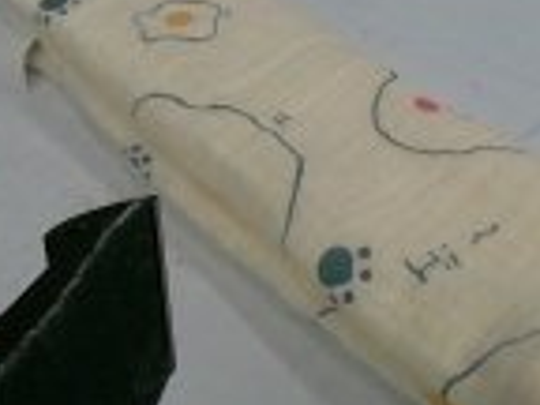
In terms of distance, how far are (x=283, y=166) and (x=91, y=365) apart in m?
0.135

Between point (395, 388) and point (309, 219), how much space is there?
1.82 inches

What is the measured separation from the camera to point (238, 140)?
0.227 metres

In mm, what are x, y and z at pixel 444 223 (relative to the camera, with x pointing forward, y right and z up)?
(199, 44, -5)

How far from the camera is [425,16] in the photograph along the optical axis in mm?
286

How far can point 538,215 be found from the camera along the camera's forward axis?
0.193m

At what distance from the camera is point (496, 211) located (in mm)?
197

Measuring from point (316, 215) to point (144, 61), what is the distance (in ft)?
0.294

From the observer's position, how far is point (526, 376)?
6.04 inches

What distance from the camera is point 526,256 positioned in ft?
0.612

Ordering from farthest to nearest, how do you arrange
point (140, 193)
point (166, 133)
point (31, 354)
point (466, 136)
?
point (140, 193), point (166, 133), point (466, 136), point (31, 354)

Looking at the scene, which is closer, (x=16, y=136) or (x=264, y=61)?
(x=264, y=61)

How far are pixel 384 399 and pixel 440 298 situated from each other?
0.102ft

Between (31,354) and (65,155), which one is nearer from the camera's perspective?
(31,354)

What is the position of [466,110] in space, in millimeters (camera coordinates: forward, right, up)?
(250, 62, 29)

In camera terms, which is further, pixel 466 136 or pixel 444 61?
pixel 444 61

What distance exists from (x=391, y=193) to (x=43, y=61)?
16.0 centimetres

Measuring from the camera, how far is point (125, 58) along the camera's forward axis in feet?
0.868

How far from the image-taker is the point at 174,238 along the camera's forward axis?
247mm

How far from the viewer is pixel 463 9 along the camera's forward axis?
0.933 ft

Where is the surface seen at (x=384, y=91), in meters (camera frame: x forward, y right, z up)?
(0.235, 0.034, 0.032)

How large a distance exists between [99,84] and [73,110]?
3.4cm

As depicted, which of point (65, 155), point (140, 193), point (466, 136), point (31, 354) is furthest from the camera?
point (65, 155)
